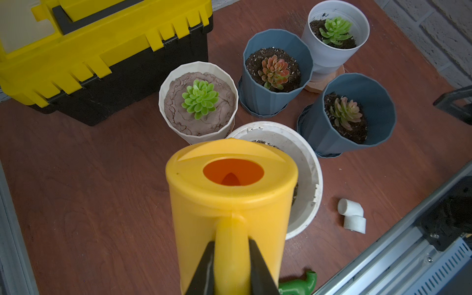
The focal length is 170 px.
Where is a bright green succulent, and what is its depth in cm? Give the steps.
Location: (200, 96)
Opposite edges: (187, 111), (213, 85)
Apparent size = sqrt((213 - 187)^2 + (111 - 85)^2) = 37 px
Physical size ≈ 6.5 cm
Depth = focal length * physical size / apparent size = 170 * 6.5 / 37 = 29.9 cm
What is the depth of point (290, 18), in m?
0.497
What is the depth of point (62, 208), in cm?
35.0
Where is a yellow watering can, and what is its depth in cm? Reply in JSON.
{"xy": [248, 194], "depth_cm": 7.6}
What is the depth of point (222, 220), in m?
0.073
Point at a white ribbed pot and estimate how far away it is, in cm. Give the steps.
Location: (328, 56)
Opposite edges: (308, 17), (348, 58)
Apparent size = sqrt((348 - 308)^2 + (58 - 17)^2) = 57 px
Physical size ≈ 12.8 cm
Depth = focal length * physical size / apparent size = 170 * 12.8 / 57 = 38.2 cm
